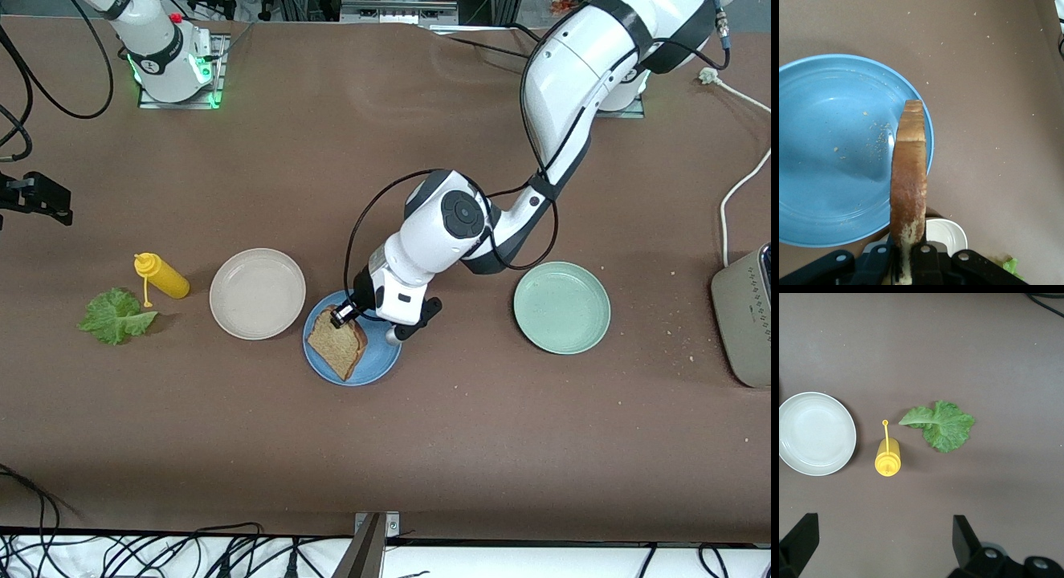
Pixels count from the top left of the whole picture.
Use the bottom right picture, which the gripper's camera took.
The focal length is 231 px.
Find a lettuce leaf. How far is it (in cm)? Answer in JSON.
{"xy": [942, 425], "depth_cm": 53.0}
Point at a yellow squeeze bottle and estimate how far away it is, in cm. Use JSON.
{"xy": [887, 456], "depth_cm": 41.3}
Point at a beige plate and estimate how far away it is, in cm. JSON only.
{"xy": [813, 433], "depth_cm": 55.0}
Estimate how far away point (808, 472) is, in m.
0.55
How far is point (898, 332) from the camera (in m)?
0.51
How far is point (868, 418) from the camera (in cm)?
55.0
